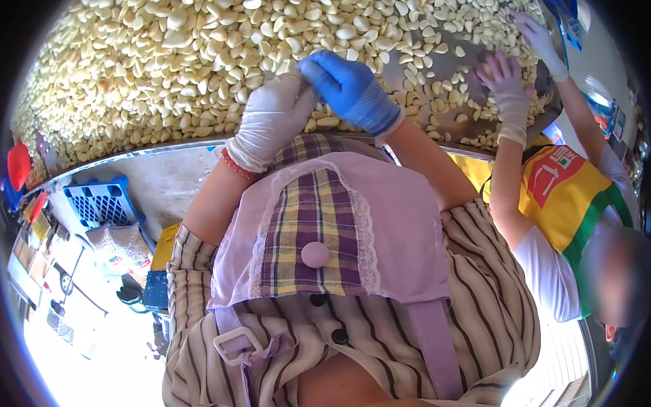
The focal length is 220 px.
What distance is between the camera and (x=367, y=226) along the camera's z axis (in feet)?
0.546

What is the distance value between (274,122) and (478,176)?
614mm

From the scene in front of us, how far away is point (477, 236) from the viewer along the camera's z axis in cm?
21.4

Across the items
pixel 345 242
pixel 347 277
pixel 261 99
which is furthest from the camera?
pixel 261 99

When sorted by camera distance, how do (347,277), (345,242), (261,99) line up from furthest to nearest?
(261,99), (345,242), (347,277)

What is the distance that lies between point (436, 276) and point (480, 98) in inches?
19.10

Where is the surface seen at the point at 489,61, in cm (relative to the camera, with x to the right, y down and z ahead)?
(37.0, -32.7, 29.7)

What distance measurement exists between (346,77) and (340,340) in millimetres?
248

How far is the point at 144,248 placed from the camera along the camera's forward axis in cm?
184.5

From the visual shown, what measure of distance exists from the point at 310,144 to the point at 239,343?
25.1 cm

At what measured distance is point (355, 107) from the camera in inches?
8.81

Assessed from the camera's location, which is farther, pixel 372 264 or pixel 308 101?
pixel 308 101

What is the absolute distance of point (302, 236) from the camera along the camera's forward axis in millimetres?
153

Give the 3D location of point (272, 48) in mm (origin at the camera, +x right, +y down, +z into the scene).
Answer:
(-86, -246, 269)

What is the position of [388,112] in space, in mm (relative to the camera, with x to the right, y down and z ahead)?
(74, -106, 228)

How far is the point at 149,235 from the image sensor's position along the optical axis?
194.2 centimetres

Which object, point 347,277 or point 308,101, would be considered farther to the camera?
point 308,101

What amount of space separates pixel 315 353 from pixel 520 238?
43.5 centimetres

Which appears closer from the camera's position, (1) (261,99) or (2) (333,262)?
(2) (333,262)

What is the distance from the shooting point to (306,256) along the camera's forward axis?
140 millimetres

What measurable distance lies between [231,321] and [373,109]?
251 millimetres

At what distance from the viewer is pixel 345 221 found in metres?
0.170

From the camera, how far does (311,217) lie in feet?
0.550
